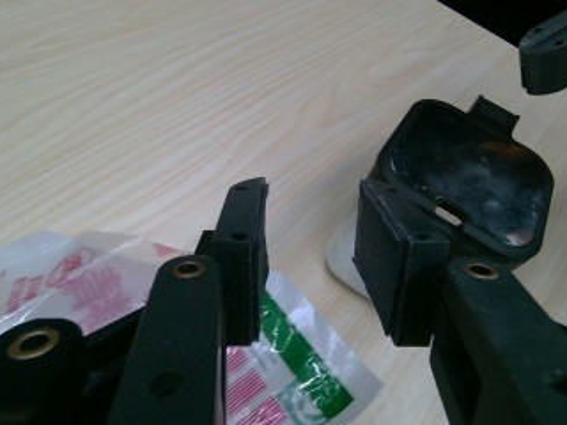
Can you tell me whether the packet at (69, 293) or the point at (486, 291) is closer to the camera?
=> the point at (486, 291)
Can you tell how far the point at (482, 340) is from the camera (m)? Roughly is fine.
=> around 0.06 metres
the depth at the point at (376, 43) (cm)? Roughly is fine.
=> around 38 centimetres
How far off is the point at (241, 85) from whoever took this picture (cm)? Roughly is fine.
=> around 30 centimetres
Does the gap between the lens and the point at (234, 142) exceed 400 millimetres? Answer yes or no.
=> no
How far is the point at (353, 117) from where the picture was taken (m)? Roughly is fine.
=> around 0.31 metres
